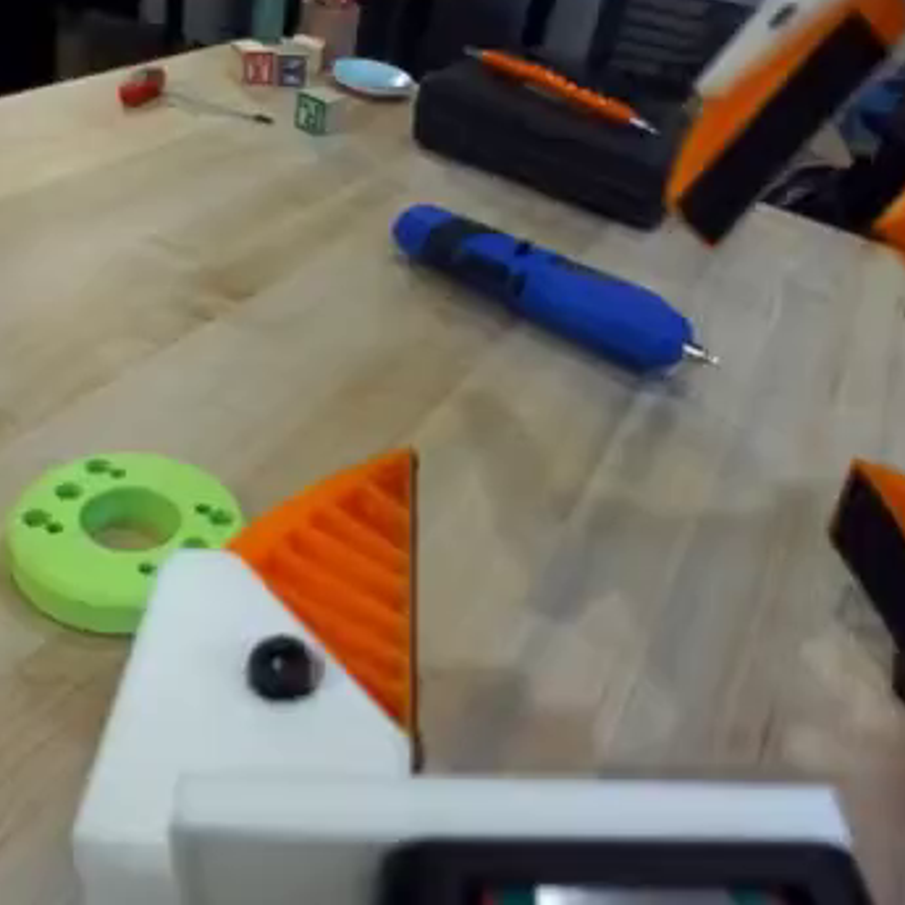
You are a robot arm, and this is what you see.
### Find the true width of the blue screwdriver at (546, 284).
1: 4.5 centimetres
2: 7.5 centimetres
1

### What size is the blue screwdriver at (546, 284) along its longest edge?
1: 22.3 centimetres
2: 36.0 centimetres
1

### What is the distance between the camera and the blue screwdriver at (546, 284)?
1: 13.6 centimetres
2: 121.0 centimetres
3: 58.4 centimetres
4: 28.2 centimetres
3

